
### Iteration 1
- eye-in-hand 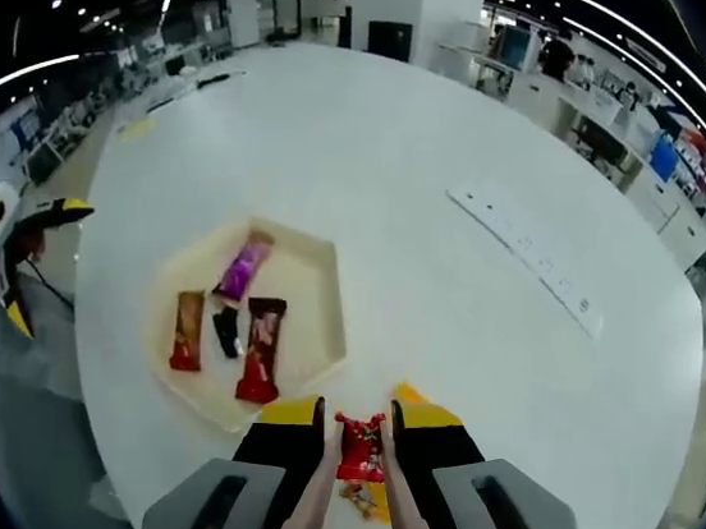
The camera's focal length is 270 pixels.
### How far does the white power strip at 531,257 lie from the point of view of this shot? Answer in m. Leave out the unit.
0.309

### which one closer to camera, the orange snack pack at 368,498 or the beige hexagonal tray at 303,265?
orange snack pack


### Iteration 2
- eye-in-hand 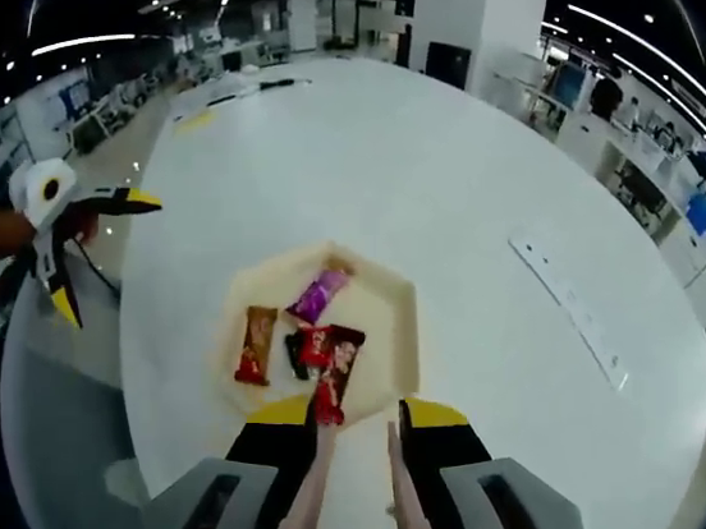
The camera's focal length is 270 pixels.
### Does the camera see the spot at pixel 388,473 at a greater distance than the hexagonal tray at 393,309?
no

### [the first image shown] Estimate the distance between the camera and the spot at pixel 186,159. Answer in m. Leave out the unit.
0.436


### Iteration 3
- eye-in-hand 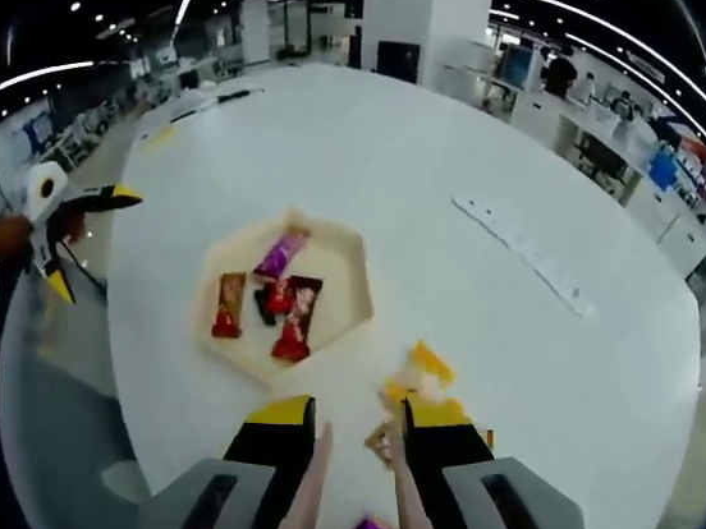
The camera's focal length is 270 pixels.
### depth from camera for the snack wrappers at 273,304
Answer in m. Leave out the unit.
0.273

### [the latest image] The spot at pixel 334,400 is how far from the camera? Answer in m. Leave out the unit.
0.235


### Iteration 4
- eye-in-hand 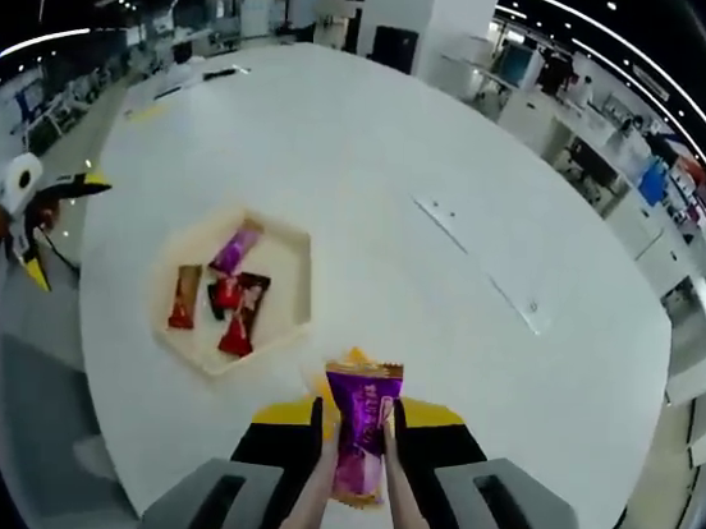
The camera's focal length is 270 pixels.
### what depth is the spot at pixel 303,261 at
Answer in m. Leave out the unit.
0.327

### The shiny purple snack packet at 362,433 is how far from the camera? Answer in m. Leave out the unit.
0.097

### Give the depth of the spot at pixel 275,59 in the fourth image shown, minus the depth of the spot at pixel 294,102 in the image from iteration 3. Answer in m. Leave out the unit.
0.211

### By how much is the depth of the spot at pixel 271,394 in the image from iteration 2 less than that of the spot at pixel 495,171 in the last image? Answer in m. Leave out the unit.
0.325

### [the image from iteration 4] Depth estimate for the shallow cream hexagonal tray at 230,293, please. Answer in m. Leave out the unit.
0.279

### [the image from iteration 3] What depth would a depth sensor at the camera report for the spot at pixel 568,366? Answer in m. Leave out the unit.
0.243

